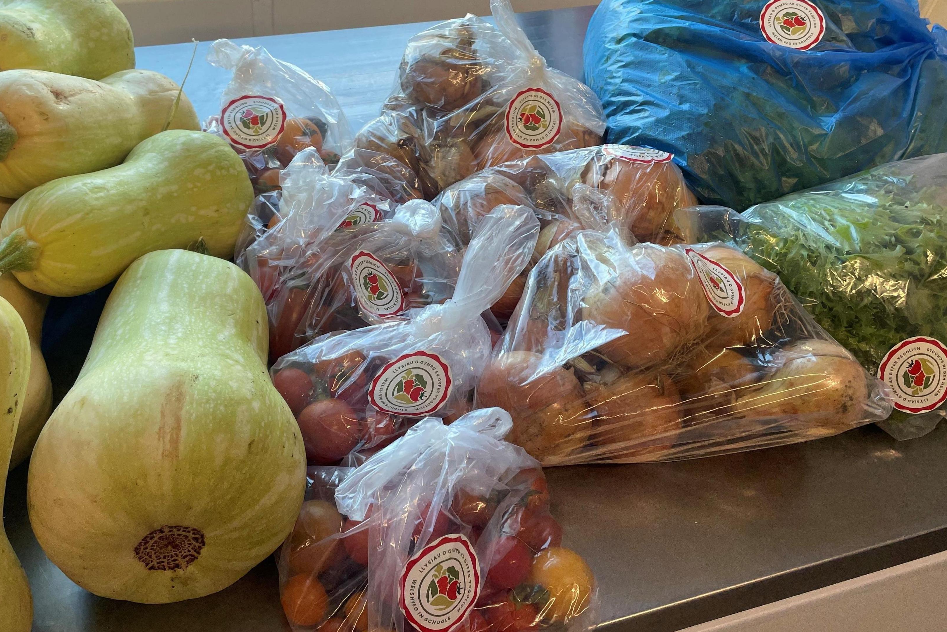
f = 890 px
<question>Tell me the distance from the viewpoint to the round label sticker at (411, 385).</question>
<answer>Around 0.482 meters.</answer>
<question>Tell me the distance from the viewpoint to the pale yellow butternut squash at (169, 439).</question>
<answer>Around 0.388 meters.</answer>
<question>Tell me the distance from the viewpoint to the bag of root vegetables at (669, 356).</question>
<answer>Around 0.488 meters.</answer>
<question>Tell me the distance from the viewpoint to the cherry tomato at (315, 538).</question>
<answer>Around 0.433 meters.</answer>
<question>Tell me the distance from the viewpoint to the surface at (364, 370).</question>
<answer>Around 0.491 meters.</answer>
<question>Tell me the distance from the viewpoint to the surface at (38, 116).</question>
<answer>Around 0.490 meters.</answer>
